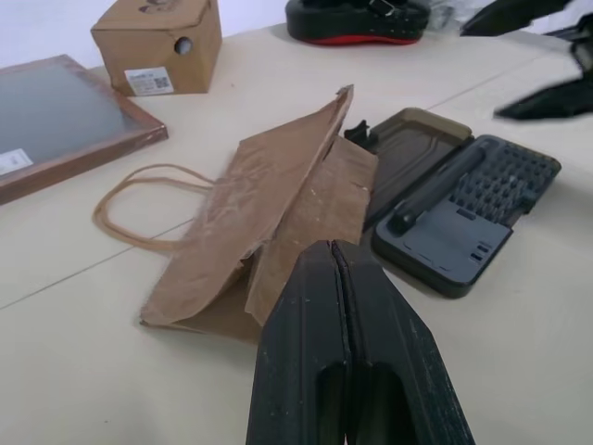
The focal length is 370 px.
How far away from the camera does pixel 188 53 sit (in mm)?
437

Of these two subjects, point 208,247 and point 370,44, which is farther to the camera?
point 370,44

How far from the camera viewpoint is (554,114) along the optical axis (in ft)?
0.74

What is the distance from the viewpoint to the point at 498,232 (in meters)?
0.26

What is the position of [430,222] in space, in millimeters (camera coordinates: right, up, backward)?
(98, 0, -270)

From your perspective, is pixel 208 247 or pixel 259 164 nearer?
pixel 208 247

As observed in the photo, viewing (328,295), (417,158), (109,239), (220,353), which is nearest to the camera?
(328,295)

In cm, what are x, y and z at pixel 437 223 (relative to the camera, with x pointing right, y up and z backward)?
(10.3, 0.0, -26.9)

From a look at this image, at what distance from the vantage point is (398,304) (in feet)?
0.23

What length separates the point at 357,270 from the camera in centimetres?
7.6

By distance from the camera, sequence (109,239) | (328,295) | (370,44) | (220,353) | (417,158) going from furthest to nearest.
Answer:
1. (370,44)
2. (417,158)
3. (109,239)
4. (220,353)
5. (328,295)

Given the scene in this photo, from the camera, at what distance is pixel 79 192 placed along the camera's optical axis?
328mm

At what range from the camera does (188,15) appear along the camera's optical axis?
0.45 metres

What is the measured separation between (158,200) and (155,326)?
0.13 meters

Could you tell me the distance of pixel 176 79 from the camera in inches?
18.02

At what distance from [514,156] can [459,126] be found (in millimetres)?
69

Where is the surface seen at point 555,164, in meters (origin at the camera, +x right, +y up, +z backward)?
(0.233, 0.053, -0.328)

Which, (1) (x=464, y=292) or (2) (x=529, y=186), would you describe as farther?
(2) (x=529, y=186)

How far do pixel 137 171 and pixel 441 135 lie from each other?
0.31 m

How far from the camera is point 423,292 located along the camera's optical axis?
0.794 ft

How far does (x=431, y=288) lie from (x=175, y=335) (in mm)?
166

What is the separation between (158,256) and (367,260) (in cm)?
22.6

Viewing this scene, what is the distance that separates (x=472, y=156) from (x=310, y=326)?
1.034 ft
